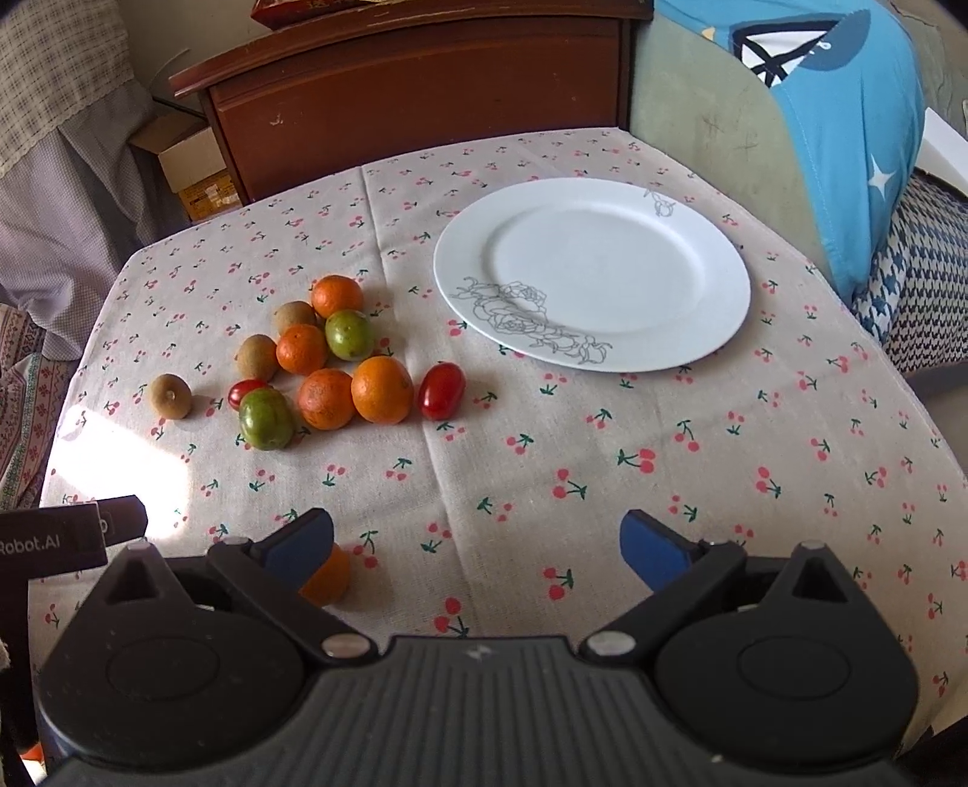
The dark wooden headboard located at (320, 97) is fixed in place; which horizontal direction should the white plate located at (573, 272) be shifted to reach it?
left
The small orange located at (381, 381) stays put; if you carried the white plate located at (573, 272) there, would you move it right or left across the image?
left
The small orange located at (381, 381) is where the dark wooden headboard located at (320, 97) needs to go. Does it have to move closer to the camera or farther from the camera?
closer
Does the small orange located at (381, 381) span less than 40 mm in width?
Yes.
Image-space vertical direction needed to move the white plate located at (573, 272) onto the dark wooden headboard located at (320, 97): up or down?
up
